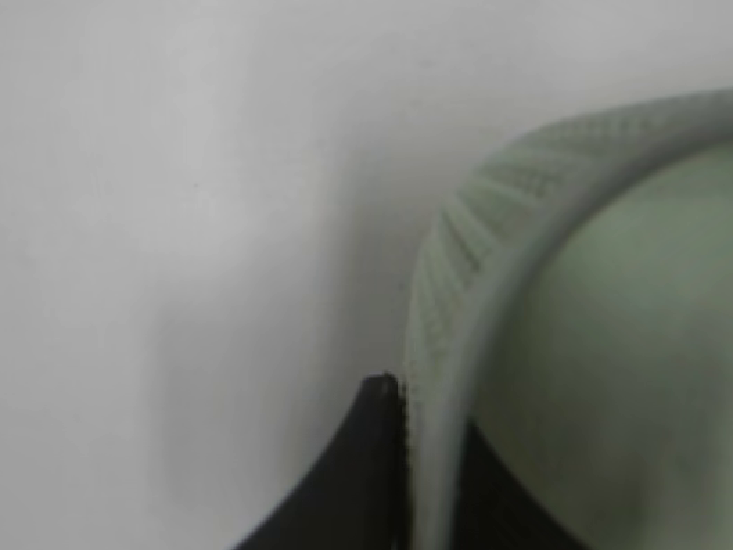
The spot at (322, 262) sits 212 mm from the camera.
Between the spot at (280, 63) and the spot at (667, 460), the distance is 149 mm.
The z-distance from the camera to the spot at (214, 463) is 223 mm.
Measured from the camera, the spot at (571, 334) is 166 mm away.
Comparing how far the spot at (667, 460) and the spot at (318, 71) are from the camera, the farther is the spot at (318, 71).
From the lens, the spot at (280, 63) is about 197 mm away.
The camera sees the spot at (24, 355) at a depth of 208 mm.
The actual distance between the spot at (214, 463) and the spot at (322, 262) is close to 74 mm.
